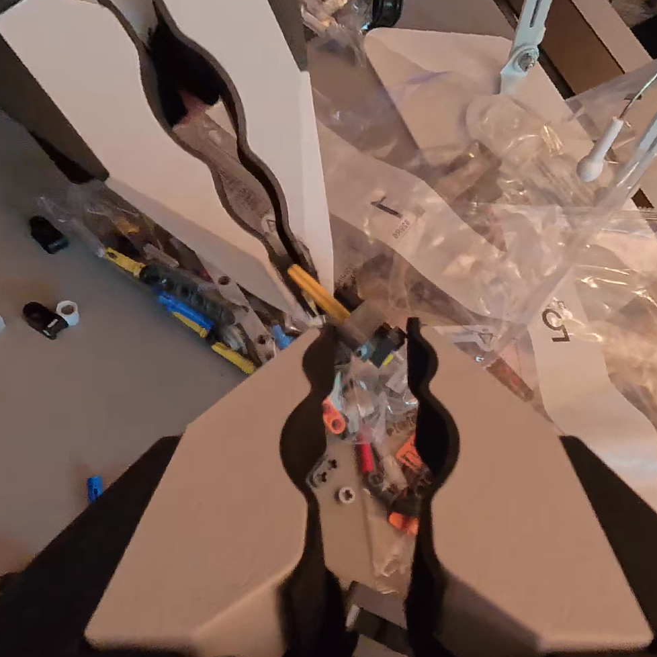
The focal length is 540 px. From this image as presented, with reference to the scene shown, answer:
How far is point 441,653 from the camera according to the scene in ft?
0.58

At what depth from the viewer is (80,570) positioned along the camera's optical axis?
0.231 feet

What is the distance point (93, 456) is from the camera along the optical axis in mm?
209

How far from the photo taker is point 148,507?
0.08 metres

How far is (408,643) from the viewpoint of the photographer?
0.18 m

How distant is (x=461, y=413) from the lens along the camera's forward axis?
9.7 centimetres

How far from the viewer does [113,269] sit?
0.25 m

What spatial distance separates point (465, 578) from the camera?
65 mm

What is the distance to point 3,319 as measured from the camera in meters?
0.23

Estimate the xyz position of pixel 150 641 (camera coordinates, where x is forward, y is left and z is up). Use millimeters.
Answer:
(61, 20, -37)

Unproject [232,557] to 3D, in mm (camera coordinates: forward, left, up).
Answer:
(71, 12, -31)
